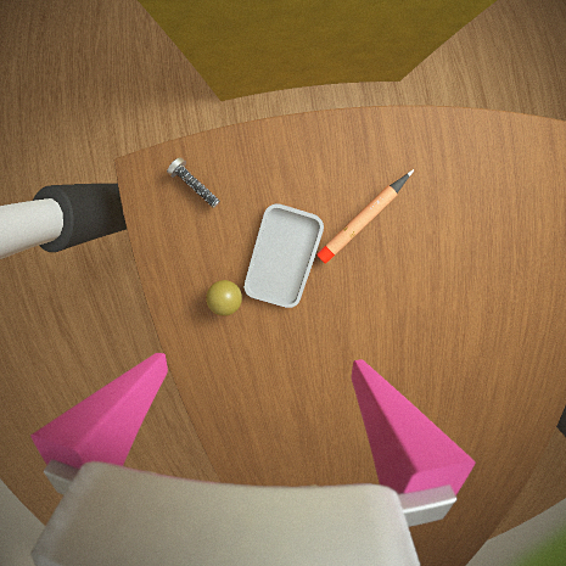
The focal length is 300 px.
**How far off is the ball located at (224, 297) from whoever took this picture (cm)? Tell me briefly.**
The camera is separated from the ball located at (224, 297) by 31.3 centimetres.

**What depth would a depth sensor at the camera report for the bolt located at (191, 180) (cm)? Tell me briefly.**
The estimated depth of the bolt located at (191, 180) from the camera is 29.8 centimetres.

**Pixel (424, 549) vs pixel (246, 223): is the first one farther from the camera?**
Yes.

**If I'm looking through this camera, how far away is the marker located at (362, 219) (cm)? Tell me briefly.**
The marker located at (362, 219) is at a depth of 30.9 centimetres.

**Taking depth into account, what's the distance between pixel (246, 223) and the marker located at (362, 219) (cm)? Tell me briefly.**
Measured in 3D, the distance from pixel (246, 223) to the marker located at (362, 219) is 12.6 centimetres.

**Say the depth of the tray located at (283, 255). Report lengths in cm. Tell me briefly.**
The tray located at (283, 255) has a depth from the camera of 33.4 centimetres.

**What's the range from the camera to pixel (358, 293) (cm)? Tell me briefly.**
Looking through the camera, pixel (358, 293) is about 35.0 centimetres away.

